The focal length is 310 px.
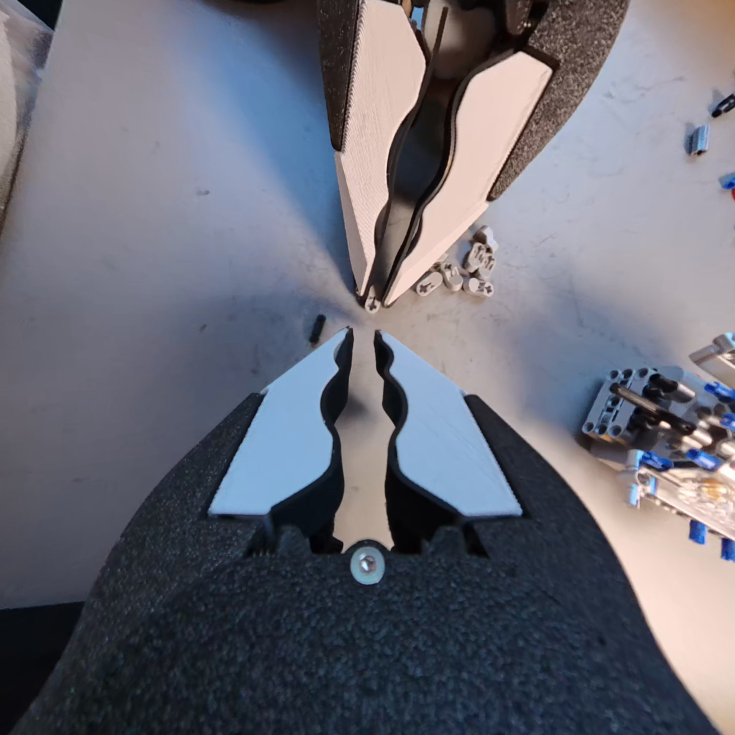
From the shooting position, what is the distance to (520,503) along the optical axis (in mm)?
66

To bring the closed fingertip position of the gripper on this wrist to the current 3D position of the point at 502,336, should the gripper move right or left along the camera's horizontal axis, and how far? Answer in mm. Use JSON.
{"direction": "right", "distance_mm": 76}

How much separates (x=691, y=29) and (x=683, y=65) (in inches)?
1.07

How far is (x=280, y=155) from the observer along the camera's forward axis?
169 mm

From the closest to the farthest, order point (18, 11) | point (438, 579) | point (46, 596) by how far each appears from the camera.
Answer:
1. point (438, 579)
2. point (46, 596)
3. point (18, 11)

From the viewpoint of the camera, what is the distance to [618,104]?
0.191 metres

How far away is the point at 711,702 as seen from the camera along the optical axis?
6.49 inches

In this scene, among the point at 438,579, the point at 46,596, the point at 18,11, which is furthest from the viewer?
the point at 18,11

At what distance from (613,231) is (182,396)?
26.0 centimetres

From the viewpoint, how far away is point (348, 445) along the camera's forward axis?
161 mm

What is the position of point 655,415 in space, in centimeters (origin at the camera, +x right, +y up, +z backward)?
(11.8, -2.0, -12.6)

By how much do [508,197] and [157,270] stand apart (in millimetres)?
198

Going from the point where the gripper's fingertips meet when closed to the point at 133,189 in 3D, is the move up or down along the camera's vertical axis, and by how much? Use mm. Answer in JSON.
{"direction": "up", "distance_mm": 78}

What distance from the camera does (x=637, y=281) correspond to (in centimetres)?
18.2

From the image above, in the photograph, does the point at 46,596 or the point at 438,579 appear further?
the point at 46,596

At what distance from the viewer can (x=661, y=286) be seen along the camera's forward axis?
0.183 meters

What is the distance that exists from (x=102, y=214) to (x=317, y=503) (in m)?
0.188

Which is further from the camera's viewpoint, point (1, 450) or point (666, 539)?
point (666, 539)

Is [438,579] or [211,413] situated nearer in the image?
[438,579]

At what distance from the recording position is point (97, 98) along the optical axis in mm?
162

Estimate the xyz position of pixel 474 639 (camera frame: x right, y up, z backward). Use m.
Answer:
(0.015, -0.039, -0.044)

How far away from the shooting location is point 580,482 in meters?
0.169

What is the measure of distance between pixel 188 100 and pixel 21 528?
230 millimetres

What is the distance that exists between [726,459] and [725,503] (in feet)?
0.061

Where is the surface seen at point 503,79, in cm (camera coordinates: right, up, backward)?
(4.5, 9.6, -10.2)

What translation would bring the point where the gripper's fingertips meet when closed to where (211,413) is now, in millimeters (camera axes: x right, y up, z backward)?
(-79, -38, -3)

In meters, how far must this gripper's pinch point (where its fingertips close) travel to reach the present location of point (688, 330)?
0.192
